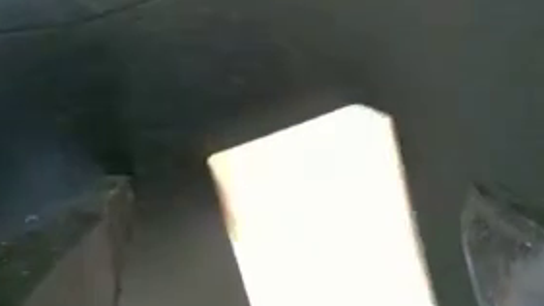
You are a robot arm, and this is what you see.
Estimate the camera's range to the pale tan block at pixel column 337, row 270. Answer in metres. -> about 0.102 metres
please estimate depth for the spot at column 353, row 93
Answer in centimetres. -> about 11.0 centimetres
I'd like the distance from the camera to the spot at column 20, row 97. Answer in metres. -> about 0.094 metres
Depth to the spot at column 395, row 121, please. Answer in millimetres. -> about 114 millimetres
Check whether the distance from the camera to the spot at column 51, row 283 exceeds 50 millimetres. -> yes
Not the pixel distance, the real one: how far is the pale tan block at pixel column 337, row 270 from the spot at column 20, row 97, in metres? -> about 0.056 metres
